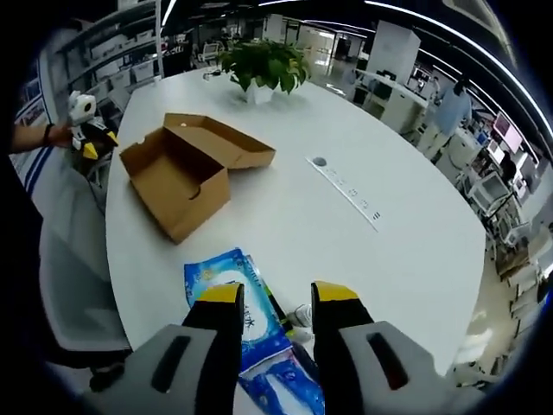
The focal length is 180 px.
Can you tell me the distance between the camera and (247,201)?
385 mm

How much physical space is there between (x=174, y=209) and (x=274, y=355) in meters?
0.334

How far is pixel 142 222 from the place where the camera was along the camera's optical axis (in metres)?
0.325

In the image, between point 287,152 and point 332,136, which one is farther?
point 332,136

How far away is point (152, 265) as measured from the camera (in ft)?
0.902

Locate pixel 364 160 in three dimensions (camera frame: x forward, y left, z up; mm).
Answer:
(522, -276, 142)

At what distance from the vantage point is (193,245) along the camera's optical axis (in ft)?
1.032

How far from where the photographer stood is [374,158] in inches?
21.15

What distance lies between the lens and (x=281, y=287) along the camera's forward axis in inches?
11.24

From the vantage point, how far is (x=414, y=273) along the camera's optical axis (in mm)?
306

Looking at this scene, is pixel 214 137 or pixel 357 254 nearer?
pixel 357 254

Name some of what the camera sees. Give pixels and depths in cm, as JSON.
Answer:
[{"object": "wipes pack", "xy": [259, 317], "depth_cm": 22.2}, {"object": "potted plant", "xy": [263, 65], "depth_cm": 52.2}, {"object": "power strip", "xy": [347, 188], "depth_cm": 43.7}, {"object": "shoe box", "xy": [186, 169], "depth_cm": 42.4}]

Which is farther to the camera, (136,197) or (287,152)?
(287,152)

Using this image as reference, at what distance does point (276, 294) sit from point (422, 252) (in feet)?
1.220

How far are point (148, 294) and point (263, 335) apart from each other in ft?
0.720

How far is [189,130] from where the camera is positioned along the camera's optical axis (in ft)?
1.466

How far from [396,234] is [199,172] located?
0.496 m

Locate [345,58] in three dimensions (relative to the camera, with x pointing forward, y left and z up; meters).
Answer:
(3.880, -2.043, 4.408)
